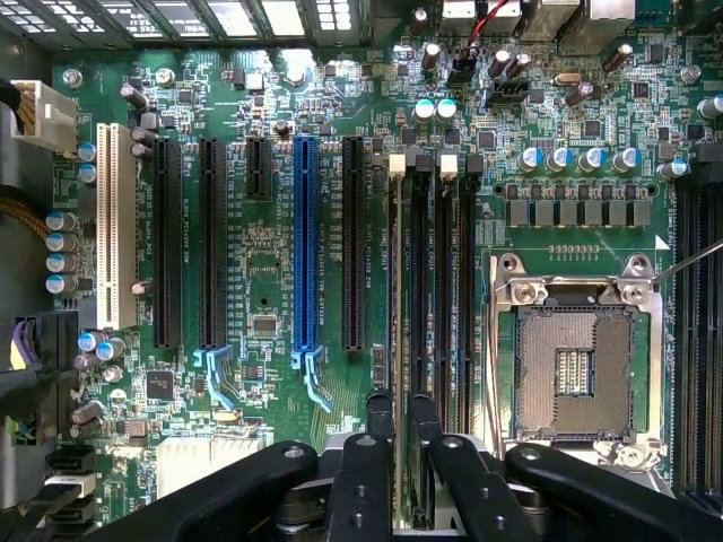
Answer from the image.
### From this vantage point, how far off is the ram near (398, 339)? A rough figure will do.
19 centimetres

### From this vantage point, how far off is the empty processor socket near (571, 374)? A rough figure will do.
19 centimetres

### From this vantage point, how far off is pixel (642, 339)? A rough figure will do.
19 centimetres

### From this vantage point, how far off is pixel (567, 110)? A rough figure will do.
19 centimetres

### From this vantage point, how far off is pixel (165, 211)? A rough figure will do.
19 centimetres

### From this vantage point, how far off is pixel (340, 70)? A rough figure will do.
19 centimetres

